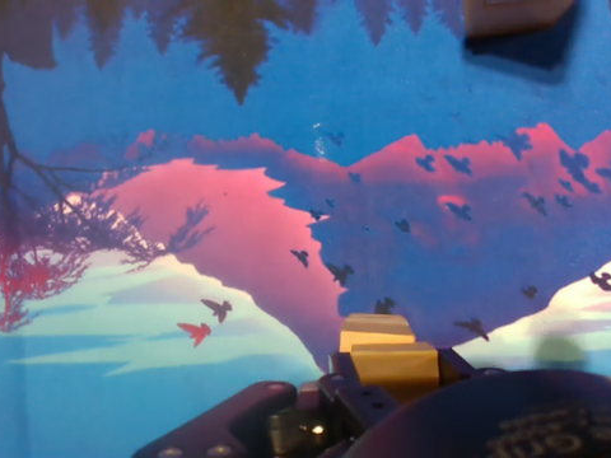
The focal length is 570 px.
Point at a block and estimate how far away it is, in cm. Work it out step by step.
Location: (502, 20)
Opposite edges: (465, 19), (559, 19)
Size in the image = 559 − 465 = 94 px
True size ≈ 5.2 cm
Depth = focal length × true size / size in the image = 570 × 5.2 / 94 = 31.5 cm
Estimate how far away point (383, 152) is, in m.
0.349
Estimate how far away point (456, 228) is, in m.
0.345
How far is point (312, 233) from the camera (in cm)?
35.1
